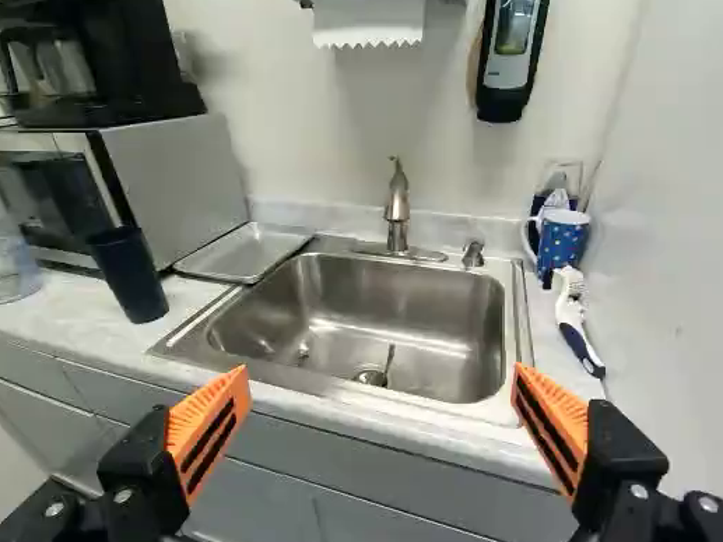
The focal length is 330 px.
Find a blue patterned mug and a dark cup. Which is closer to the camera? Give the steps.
Blue patterned mug: pixel (562, 228), depth ≈ 66.8 cm
Dark cup: pixel (120, 254), depth ≈ 55.4 cm
Depths: 55.4 < 66.8
Answer: dark cup
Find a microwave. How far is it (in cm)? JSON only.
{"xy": [167, 178], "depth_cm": 73.4}
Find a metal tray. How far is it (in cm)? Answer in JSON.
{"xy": [242, 256], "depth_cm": 87.0}
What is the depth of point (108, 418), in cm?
69.0
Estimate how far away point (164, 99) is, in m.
0.73
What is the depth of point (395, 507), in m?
0.54
